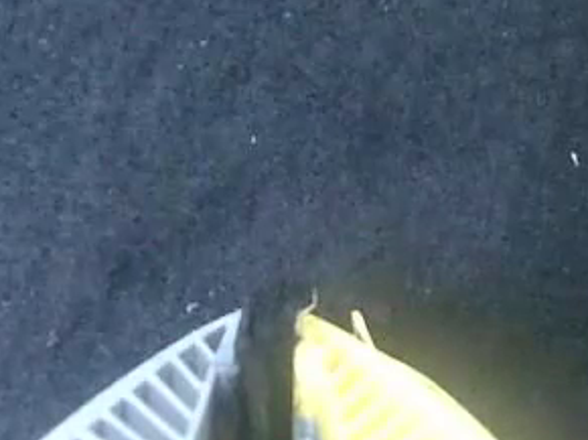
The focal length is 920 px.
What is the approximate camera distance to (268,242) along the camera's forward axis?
0.451 feet

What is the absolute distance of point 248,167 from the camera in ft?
0.452

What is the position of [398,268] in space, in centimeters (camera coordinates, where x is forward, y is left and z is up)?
(13.8, -1.6, -0.7)

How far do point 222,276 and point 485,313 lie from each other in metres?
0.040

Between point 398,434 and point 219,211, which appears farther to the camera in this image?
point 219,211

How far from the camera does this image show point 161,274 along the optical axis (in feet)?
0.448

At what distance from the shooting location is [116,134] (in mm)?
137

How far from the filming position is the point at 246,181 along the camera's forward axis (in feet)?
0.452

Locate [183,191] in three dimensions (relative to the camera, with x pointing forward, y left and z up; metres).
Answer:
(0.137, 0.016, 0.004)

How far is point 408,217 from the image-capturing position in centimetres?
13.9

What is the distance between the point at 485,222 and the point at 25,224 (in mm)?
68

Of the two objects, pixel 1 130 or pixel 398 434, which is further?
pixel 1 130

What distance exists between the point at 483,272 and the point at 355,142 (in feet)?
0.091

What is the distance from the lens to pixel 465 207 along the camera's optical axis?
0.456ft

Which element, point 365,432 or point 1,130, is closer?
point 365,432

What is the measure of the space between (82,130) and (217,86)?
21 millimetres

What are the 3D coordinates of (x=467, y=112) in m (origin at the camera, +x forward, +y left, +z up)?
(0.140, -0.027, 0.016)

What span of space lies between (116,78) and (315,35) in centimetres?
3.0

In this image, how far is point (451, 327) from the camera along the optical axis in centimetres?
13.8

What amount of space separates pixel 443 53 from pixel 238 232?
4.1cm

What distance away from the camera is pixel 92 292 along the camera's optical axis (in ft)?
0.446
